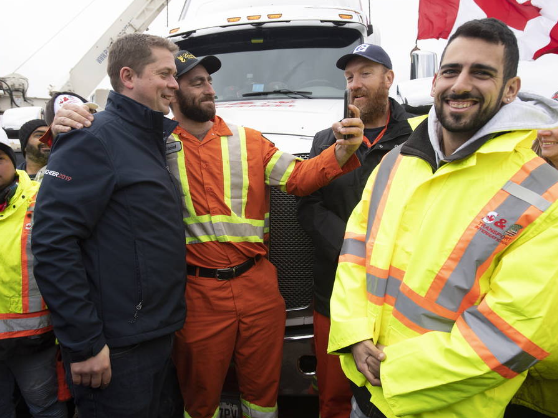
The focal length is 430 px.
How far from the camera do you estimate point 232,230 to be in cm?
244

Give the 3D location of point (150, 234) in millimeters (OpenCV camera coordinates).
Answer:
(-595, 118, 1976)

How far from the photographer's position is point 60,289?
176 cm

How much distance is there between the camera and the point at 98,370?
183 centimetres

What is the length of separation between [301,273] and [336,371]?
0.67 meters

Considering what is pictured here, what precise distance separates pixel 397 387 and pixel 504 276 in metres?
0.52

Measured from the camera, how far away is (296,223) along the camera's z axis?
9.50 feet

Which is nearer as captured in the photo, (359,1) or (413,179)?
(413,179)

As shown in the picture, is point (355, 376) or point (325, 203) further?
point (325, 203)

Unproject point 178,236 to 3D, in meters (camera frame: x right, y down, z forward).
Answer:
(-0.49, 0.13, 2.10)

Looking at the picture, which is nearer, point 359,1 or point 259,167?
point 259,167

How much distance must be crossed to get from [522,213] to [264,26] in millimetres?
3170

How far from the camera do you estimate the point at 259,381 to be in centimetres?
256

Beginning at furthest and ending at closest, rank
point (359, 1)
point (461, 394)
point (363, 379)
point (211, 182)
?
point (359, 1)
point (211, 182)
point (363, 379)
point (461, 394)

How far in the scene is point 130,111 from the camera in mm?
2063

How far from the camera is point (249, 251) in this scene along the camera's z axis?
249cm

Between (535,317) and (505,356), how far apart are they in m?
0.15

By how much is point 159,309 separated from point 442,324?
1.24 metres

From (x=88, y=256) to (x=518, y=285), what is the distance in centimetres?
168

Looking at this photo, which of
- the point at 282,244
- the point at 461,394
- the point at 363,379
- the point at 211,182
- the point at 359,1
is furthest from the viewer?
the point at 359,1

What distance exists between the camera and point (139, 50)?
6.89 feet

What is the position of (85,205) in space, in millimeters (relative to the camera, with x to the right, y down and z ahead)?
(-823, -13, 1800)

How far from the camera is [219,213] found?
243 cm
